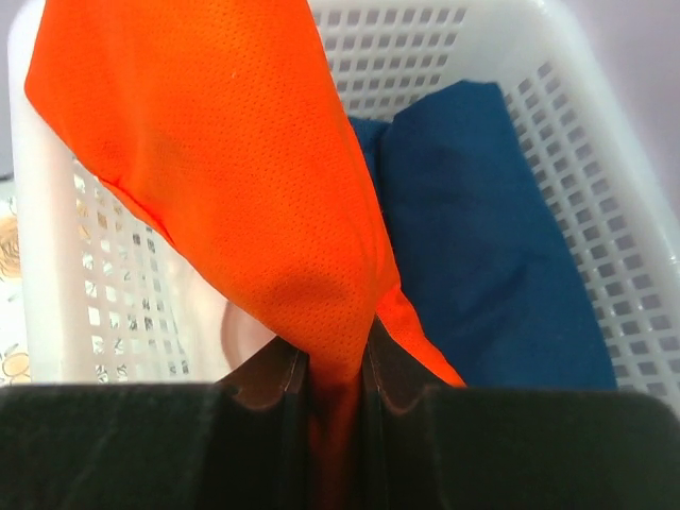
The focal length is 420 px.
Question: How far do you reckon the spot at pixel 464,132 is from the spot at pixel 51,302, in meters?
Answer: 0.196 m

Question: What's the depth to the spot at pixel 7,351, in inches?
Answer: 8.5 in

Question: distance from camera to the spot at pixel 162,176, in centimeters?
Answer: 9.9 cm

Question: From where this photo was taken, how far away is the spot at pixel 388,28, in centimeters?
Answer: 22.0 cm

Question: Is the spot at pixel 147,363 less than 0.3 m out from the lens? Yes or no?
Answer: yes

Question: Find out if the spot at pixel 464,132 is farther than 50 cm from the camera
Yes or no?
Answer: no

